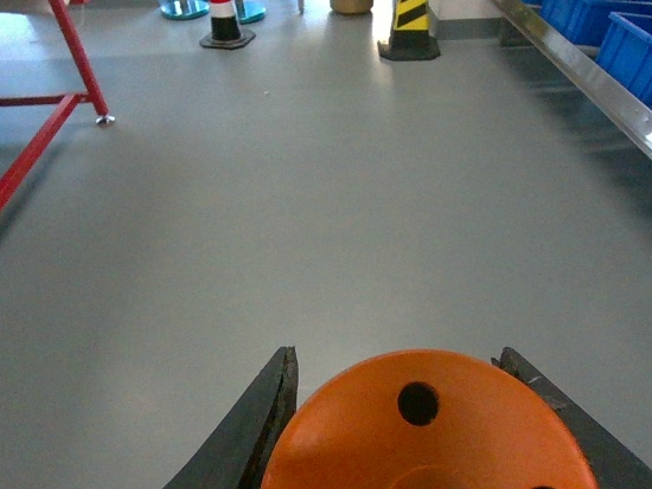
Query: How far does the camera sit from point (369, 478)?
a) 0.13 meters
b) 0.06 meters
Result: b
Query: Where along the depth axis is point (611, 69), counting from the camera?
a) 2.53 meters
b) 1.09 meters
c) 0.72 meters
d) 1.66 meters
Result: d
Query: i need the depth for point (581, 15)
a) 0.85 meters
b) 1.82 meters
Result: b
Query: From where the camera stands, is point (270, 438) or point (530, 17) closer?
a) point (530, 17)
b) point (270, 438)
Result: b
